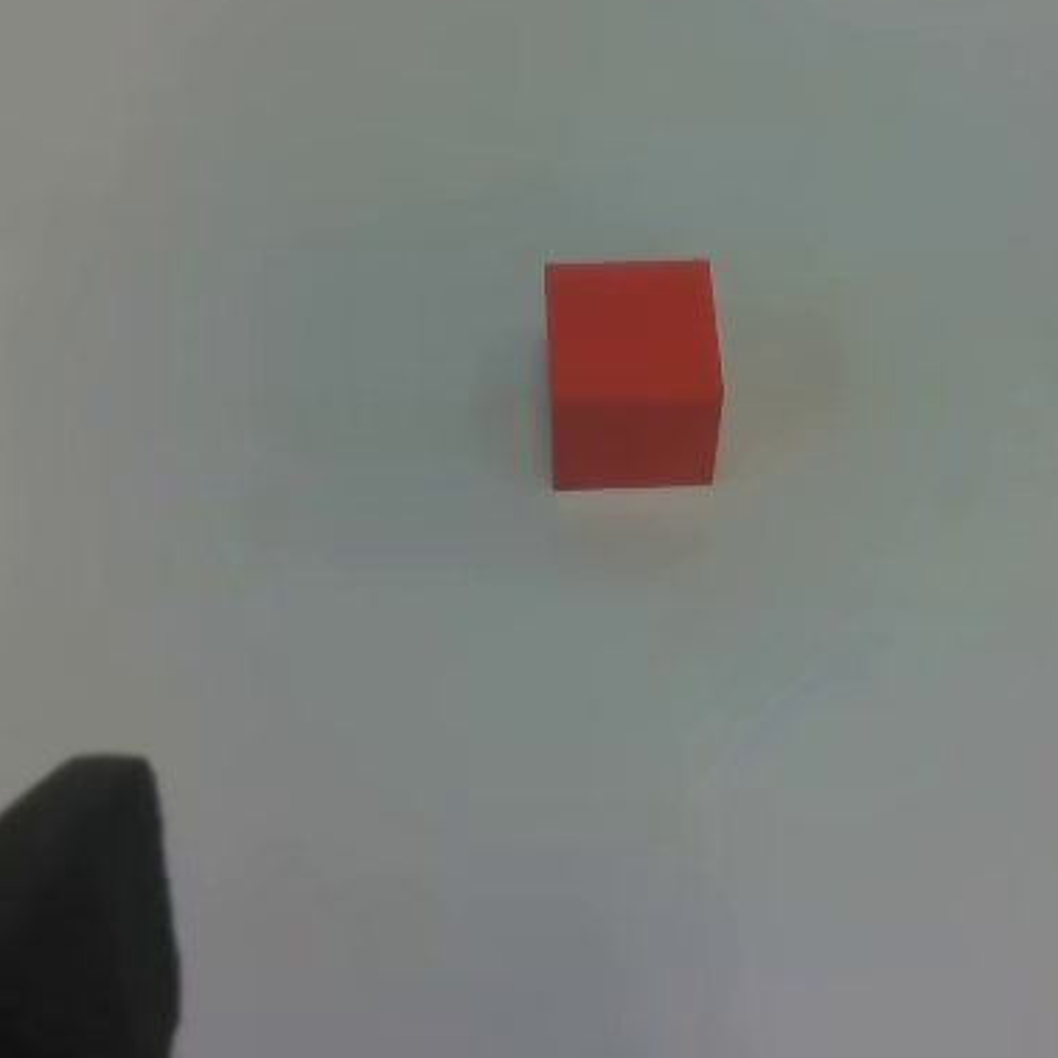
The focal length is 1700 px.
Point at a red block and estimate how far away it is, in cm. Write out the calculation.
Position in the image: (632, 326)
Edges: (631, 264), (640, 486)
Size in pixels = √((640 - 631)² + (486 - 264)²) = 222 px
Real size ≈ 5.3 cm
Depth = focal length × real size / size in pixels = 1700 × 5.3 / 222 = 40.6 cm
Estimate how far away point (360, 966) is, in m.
0.34
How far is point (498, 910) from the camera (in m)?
0.35
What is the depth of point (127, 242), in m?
0.45
